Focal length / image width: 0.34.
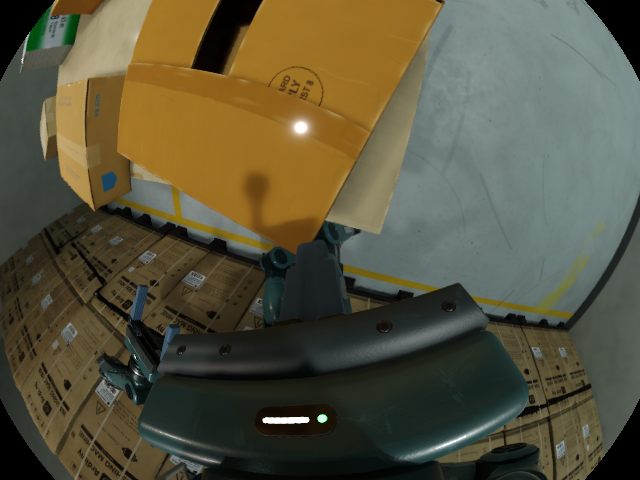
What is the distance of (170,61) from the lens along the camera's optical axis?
0.17 m

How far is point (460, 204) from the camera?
106.0 cm

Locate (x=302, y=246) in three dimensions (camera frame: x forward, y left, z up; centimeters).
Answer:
(14.2, 1.2, -0.4)

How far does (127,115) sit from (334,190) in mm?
378

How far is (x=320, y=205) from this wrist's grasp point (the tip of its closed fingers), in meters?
0.09

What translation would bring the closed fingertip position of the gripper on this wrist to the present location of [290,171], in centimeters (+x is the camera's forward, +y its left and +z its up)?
(6.8, 2.7, 8.3)

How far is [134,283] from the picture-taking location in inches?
41.29

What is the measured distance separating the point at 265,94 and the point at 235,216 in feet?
0.51

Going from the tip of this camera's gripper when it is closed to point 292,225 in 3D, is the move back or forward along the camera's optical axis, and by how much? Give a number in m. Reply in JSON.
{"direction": "forward", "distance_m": 0.102}

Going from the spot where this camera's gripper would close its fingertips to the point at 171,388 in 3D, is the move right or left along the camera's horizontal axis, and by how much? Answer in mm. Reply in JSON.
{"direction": "left", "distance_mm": 42}

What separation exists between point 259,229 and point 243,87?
0.17m

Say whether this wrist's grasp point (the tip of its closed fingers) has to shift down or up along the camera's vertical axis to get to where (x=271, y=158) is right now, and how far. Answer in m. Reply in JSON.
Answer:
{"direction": "up", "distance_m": 0.098}

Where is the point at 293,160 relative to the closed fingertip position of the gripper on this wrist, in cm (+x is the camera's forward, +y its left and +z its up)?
(6.1, 2.3, 9.3)

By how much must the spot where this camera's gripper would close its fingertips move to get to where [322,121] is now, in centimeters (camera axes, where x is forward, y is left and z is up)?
(3.5, -0.7, 12.4)

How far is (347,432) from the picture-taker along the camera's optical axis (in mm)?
31

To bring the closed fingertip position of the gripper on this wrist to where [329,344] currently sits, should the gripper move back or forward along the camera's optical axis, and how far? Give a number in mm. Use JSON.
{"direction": "back", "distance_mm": 98}

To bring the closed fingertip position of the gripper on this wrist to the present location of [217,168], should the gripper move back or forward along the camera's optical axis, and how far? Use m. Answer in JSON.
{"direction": "forward", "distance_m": 0.084}

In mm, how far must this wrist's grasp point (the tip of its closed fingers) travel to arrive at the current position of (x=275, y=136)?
135

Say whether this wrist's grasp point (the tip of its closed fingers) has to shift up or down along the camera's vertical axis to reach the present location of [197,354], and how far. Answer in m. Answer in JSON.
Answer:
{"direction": "down", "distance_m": 0.030}

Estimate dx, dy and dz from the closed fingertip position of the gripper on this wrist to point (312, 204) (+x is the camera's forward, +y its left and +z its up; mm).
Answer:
(83, 4, 49)
